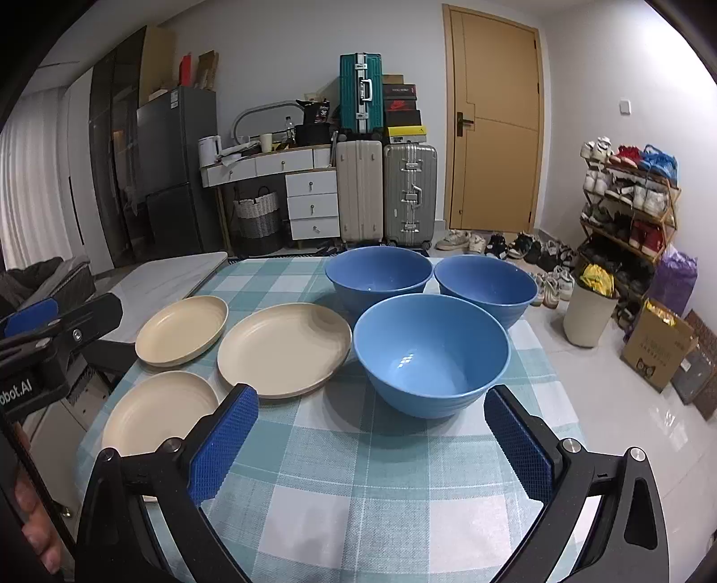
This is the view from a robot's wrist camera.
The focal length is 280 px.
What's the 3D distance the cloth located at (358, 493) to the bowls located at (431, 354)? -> About 0.198 m, straight-line.
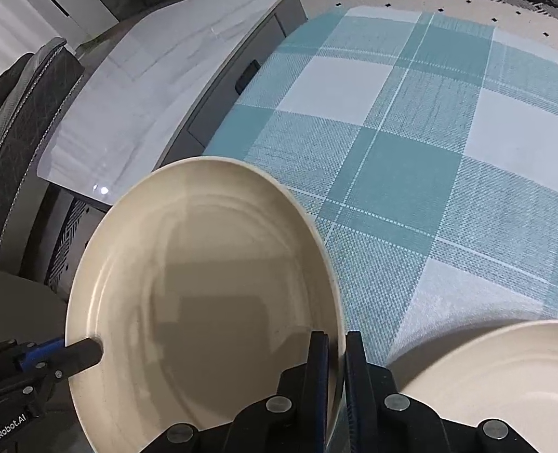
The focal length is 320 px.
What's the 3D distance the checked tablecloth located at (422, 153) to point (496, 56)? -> About 0.137 m, straight-line.
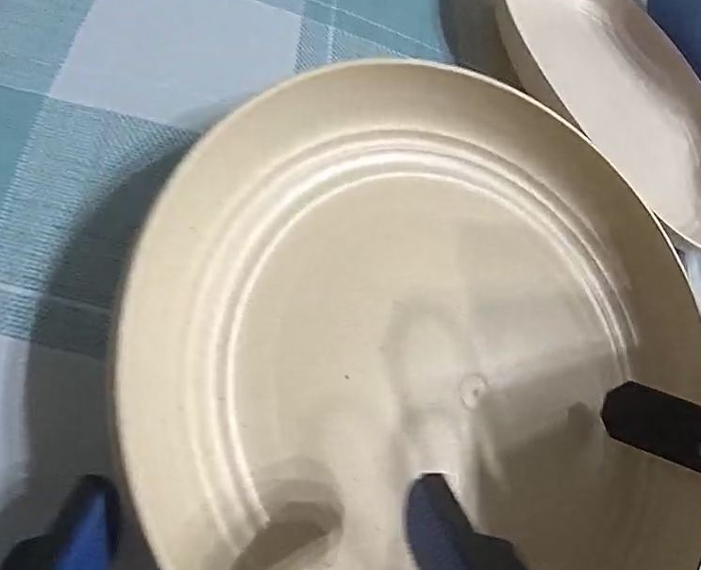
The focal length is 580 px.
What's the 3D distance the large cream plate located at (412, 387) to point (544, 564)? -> About 0.071 m, straight-line.
